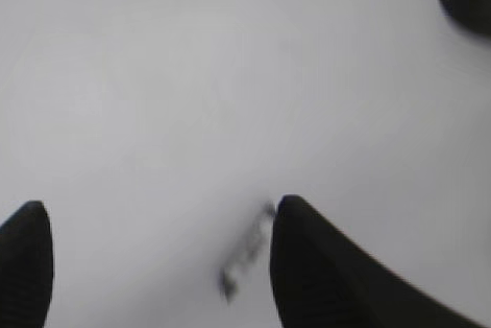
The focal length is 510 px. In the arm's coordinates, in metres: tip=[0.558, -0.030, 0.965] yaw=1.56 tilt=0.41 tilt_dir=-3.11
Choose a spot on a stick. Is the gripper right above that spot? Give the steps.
Stick: pixel (247, 256)
Going straight down, the gripper lands at: (165, 167)
Offset right in the image ≈ 0.050 m
Offset up in the image ≈ -0.054 m
Image right, in the arm's axes = (cos(yaw), sin(yaw)) = (cos(1.56), sin(1.56)) = (0.011, 1.000)
Image up, in the arm's axes = (-sin(yaw), cos(yaw)) = (-1.000, 0.011)
Move = offset right × image right + offset up × image up = 0.050 × (0.011, 1.000) + (-0.054) × (-1.000, 0.011) = (0.055, 0.049) m
New position = tip + move = (0.558, -0.030) + (0.055, 0.049) = (0.613, 0.019) m
Distance to move = √(0.055² + 0.049²) = 0.074 m
Lined up (within 0.02 m)? 0.074 ≥ 0.02, so no
